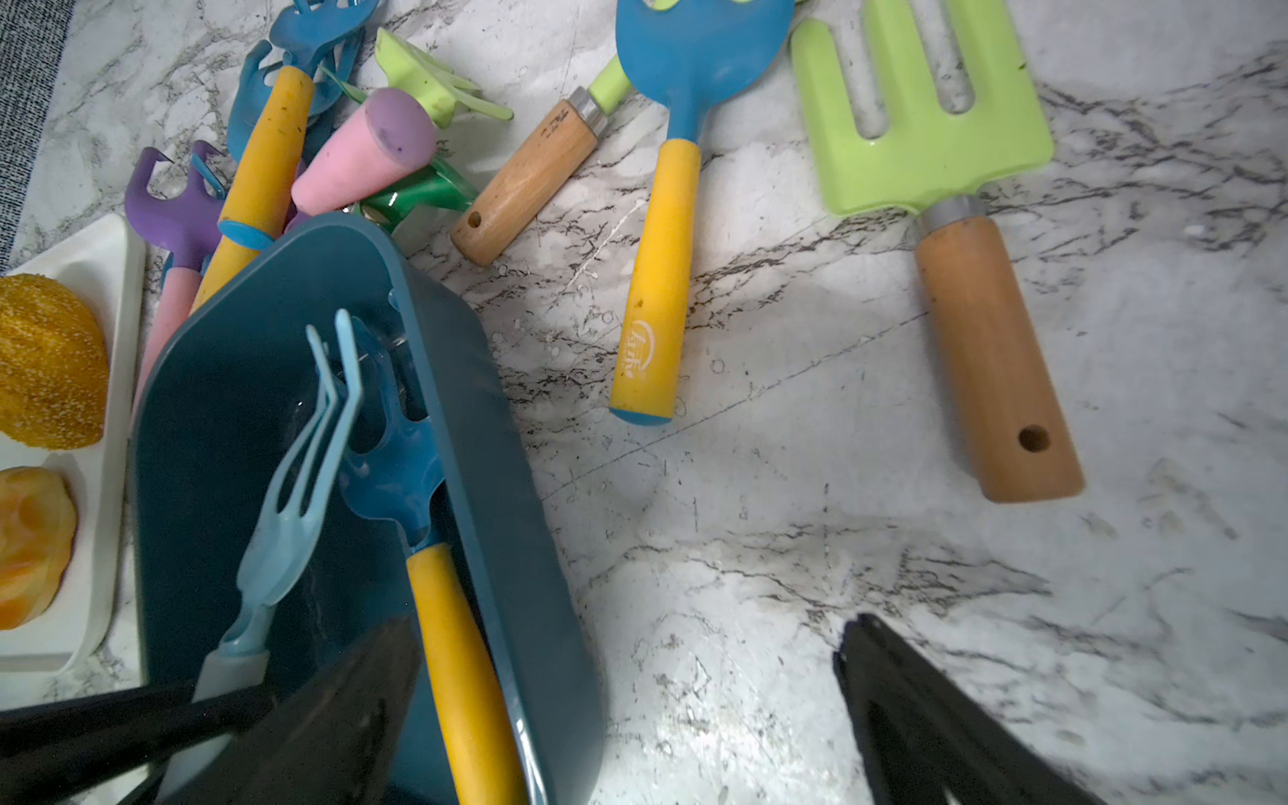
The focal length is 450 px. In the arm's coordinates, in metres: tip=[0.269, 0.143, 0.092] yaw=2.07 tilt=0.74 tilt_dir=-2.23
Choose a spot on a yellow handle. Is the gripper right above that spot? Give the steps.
Yellow handle: at (646, 378)
Going straight down, the gripper lands at: (705, 577)
Offset right in the picture ≈ -0.015 m
Offset up in the picture ≈ 0.069 m
Picture right, in the arm's axes = (cos(yaw), sin(yaw)) = (cos(2.07), sin(2.07)) = (-0.479, 0.878)
Picture up, in the arm's axes = (-sin(yaw), cos(yaw)) = (-0.878, -0.479)
Move = offset right × picture right + offset up × picture up = -0.015 × (-0.479, 0.878) + 0.069 × (-0.878, -0.479) = (-0.053, -0.046) m
Target = tip + move = (0.269, 0.143) + (-0.053, -0.046) = (0.216, 0.097) m
Length of the move = √((-0.053)² + (-0.046)²) = 0.070 m
Lined up (within 0.02 m)? 0.070 ≥ 0.02, so no
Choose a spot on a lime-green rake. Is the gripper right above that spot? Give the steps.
Lime-green rake: at (923, 169)
Going straight down, the gripper lands at: (705, 577)
Offset right in the picture ≈ 0.083 m
Offset up in the picture ≈ 0.136 m
Picture right, in the arm's axes = (cos(yaw), sin(yaw)) = (cos(2.07), sin(2.07)) = (-0.479, 0.878)
Picture up, in the arm's axes = (-sin(yaw), cos(yaw)) = (-0.878, -0.479)
Move = offset right × picture right + offset up × picture up = 0.083 × (-0.479, 0.878) + 0.136 × (-0.878, -0.479) = (-0.159, 0.008) m
Target = tip + move = (0.269, 0.143) + (-0.159, 0.008) = (0.110, 0.151) m
Length of the move = √((-0.159)² + 0.008²) = 0.159 m
Lined up (within 0.02 m)? 0.159 ≥ 0.02, so no
